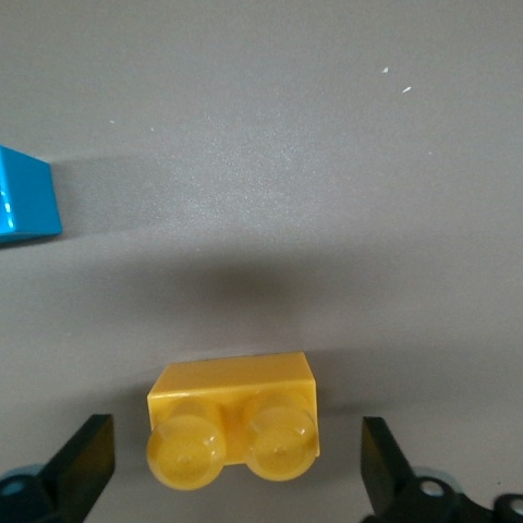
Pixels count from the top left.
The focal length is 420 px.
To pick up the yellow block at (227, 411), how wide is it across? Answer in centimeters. Looks like 5.8 centimeters.
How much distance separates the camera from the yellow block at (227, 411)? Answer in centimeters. 15.5 centimeters, roughly.
